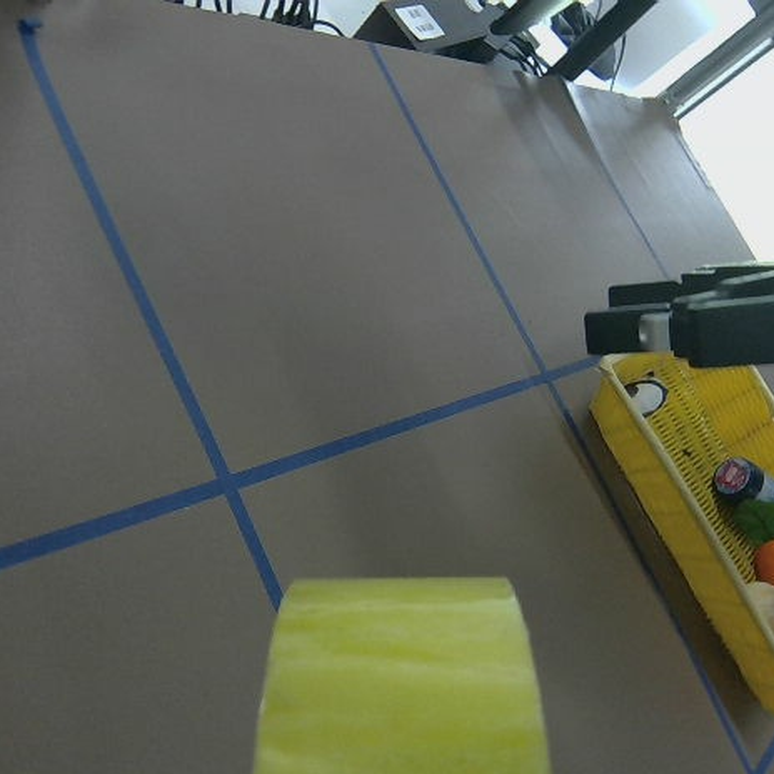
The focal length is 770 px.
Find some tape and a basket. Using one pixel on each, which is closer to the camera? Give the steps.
Tape: pixel (402, 696), depth ≈ 12.3 cm
Basket: pixel (721, 416), depth ≈ 89.6 cm
Depths: 12.3 < 89.6
Closer to the camera: tape
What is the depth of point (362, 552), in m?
0.514
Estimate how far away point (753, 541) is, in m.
0.840
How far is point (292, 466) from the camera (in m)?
0.508
